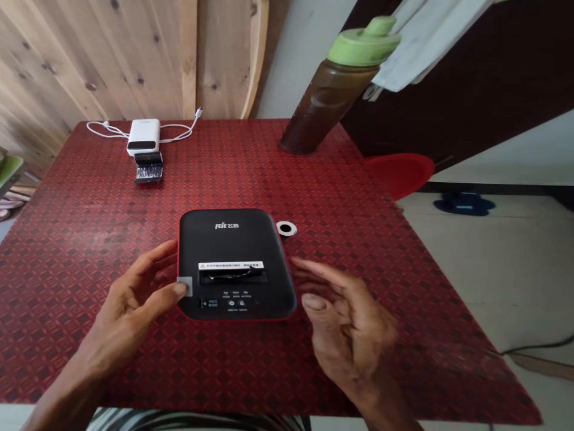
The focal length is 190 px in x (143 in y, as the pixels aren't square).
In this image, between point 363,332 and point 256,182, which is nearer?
point 363,332

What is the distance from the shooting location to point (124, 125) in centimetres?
39.6

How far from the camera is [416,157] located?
4.259 ft

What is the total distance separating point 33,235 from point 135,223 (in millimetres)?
187

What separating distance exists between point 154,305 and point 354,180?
0.49 metres

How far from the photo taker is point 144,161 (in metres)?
0.33

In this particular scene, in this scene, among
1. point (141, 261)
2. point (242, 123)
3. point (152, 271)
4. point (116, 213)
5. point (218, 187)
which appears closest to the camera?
point (141, 261)

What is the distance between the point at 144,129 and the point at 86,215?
0.990 ft

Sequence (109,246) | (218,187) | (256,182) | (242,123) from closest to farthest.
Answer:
(109,246) < (218,187) < (256,182) < (242,123)

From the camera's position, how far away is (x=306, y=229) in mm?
398

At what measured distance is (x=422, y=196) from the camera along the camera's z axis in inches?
75.38

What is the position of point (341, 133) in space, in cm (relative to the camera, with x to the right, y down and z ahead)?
(12.3, -28.0, 60.5)

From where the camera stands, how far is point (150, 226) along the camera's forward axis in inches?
11.08

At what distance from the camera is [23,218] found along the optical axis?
0.19 metres

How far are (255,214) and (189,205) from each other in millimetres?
154

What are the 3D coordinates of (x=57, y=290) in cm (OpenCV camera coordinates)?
(-31.8, 15.4, 17.5)

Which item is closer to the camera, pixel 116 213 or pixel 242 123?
pixel 116 213

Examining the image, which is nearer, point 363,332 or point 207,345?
point 363,332

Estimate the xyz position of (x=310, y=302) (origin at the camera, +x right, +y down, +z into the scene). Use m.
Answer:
(0.017, 0.098, 0.193)

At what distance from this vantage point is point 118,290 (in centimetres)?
13.9

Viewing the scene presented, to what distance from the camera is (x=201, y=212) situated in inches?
8.98

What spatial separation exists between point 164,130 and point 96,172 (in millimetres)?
235

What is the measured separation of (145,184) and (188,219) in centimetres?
21.3
